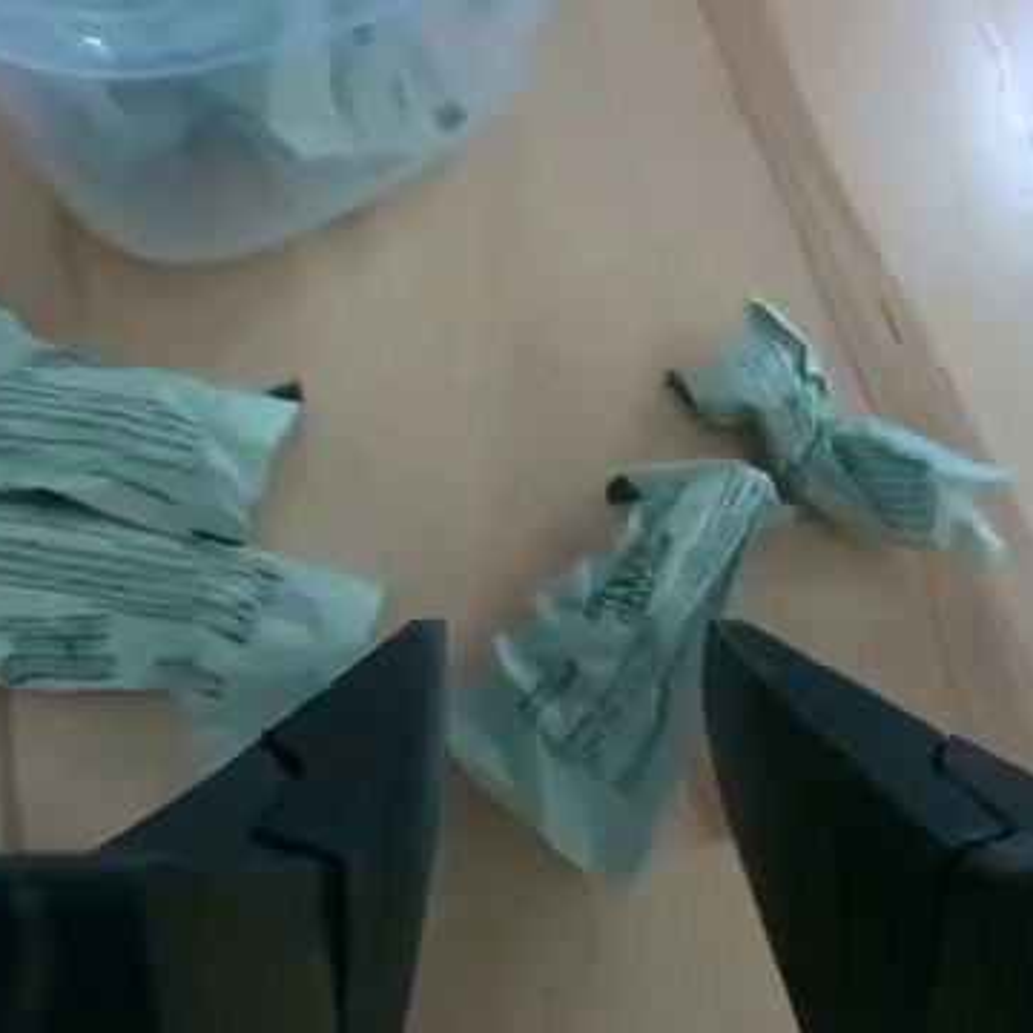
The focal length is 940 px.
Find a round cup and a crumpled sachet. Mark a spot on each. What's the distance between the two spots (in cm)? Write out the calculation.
Round cup: pixel (242, 130), depth ≈ 10.9 cm
Crumpled sachet: pixel (606, 690), depth ≈ 10.9 cm
Offset across the image ≈ 7.8 cm
Depth offset = 10.9 - 10.9 = 0.0 cm
Distance = √(offset across the image² + depth offset²) = √(7.8² + 0.0²) = 7.8 cm
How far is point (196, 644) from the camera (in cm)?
10.5
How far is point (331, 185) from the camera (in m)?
0.12
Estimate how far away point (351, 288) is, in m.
0.13
